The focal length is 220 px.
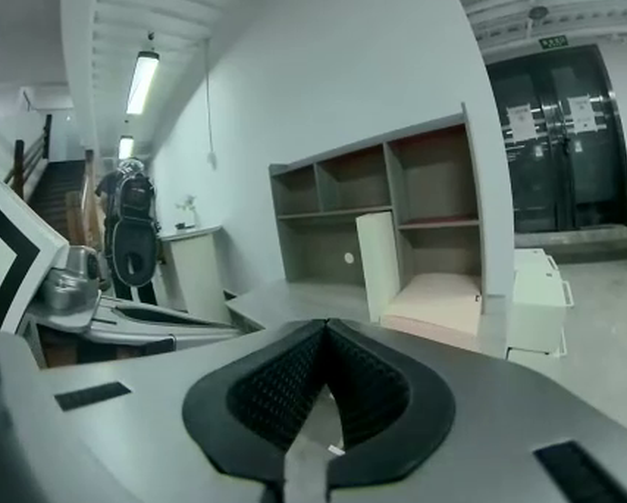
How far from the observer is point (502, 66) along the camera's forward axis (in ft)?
5.441

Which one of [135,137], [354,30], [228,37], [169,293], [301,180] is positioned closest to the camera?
[354,30]

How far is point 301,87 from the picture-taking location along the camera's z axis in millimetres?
880

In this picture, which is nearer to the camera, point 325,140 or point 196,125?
point 325,140

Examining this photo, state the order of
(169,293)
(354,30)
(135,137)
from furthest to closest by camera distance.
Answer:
(135,137) > (169,293) > (354,30)

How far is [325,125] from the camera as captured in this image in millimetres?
860

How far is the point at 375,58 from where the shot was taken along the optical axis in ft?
2.028

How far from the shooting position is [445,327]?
1.501ft

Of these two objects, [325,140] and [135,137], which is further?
[135,137]

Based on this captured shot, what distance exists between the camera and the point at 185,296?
140.5 cm

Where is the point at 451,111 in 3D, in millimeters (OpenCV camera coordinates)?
(439, -432, 531)

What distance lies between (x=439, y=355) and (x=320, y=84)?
3.500 feet

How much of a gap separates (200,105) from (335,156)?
1728mm

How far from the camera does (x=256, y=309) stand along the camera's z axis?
892 mm

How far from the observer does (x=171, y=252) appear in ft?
4.408

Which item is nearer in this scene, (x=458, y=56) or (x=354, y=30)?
(x=458, y=56)

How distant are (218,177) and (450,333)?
175.9 cm

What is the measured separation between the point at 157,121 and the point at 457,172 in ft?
13.159

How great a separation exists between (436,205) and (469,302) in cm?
32.7

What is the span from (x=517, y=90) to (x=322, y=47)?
2.962m

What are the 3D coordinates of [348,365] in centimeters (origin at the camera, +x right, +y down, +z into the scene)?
(1.5, 5.2, 9.8)

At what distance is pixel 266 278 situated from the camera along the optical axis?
1469 millimetres

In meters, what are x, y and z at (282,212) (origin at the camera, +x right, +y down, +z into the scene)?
(-0.155, -0.190, 1.085)
